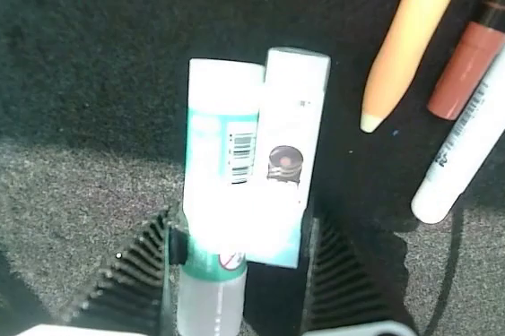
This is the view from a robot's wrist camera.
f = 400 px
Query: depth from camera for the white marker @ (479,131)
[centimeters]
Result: Looks like 12 centimeters.
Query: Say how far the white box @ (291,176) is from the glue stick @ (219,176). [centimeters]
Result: The distance is about 2 centimeters.
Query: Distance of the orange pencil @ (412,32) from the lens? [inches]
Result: 4 inches, roughly.
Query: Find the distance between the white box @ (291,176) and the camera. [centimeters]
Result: The white box @ (291,176) sits about 12 centimeters away.
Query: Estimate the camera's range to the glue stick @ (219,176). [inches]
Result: Estimated at 5 inches.
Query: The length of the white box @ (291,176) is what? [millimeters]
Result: That's around 64 millimeters.
